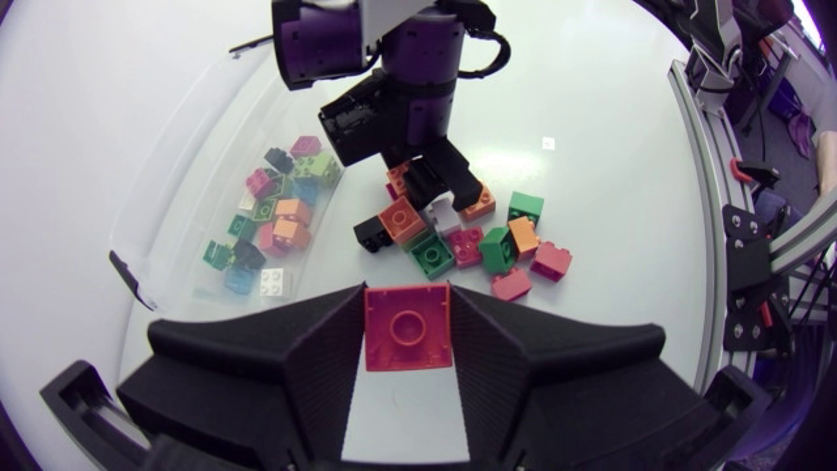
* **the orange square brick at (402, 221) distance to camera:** 0.281 m
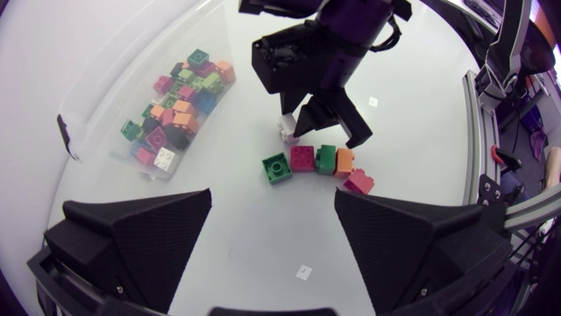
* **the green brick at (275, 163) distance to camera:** 0.259 m
